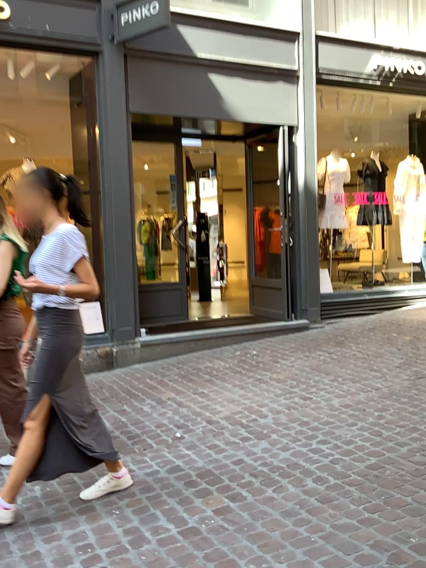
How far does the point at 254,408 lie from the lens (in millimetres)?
4442

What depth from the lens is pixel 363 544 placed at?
2.47 meters

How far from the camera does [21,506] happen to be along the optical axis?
3151 millimetres

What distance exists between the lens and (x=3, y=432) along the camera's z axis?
13.0 feet

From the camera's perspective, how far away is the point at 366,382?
15.8 ft

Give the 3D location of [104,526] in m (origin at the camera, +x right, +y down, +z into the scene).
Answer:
(-0.49, 1.10, 2.86)

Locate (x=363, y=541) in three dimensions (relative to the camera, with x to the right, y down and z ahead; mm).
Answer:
(595, 1019, 2491)

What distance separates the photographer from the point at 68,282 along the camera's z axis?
117 inches

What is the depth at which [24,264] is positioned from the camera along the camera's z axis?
3572 mm

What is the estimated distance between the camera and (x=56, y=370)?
3004mm

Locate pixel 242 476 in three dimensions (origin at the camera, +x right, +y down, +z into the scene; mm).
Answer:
(153, 1000, 3272)

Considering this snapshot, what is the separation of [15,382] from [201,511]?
148cm

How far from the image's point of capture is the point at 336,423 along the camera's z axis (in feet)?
12.9

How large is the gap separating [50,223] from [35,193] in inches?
6.1
